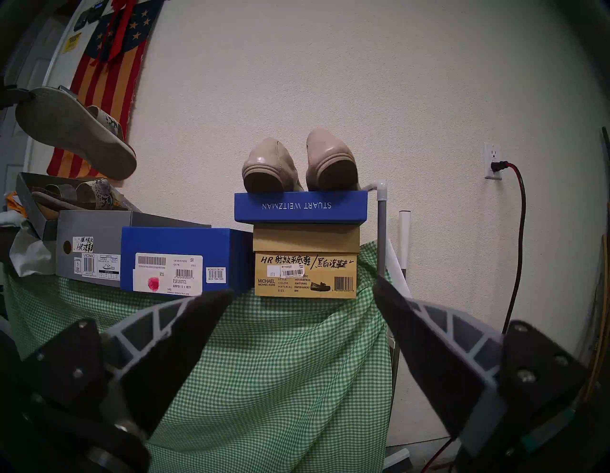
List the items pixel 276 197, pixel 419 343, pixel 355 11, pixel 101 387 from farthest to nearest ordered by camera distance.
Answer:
pixel 355 11 > pixel 276 197 > pixel 419 343 > pixel 101 387

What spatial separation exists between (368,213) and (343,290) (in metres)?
0.37

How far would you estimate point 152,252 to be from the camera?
284mm

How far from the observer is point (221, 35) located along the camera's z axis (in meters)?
0.63

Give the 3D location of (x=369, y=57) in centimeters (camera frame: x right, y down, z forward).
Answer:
(20.4, -51.9, 62.7)

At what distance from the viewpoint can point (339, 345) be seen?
12.92 inches

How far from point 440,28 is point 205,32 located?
0.77 metres

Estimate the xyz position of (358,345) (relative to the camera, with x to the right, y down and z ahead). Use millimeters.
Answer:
(84, 167, 330)

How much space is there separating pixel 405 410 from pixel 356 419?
0.45 meters

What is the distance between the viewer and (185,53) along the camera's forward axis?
0.64m

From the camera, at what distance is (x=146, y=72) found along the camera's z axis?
64.0cm

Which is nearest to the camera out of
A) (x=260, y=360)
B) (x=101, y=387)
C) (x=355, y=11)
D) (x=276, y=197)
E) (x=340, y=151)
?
(x=101, y=387)

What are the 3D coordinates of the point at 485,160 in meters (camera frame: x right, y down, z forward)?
(0.561, -0.217, 0.628)

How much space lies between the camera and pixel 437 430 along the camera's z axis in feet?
2.03

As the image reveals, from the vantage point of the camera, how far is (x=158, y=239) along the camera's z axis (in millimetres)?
284

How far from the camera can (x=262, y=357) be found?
337 mm

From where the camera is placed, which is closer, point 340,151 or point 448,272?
point 340,151

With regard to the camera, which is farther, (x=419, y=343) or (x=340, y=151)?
(x=340, y=151)

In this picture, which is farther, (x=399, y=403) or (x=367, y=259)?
(x=399, y=403)

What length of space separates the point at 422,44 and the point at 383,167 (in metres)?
0.44

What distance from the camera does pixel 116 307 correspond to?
337 millimetres

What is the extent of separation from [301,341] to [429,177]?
0.57m

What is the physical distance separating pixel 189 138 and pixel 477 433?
0.78 meters
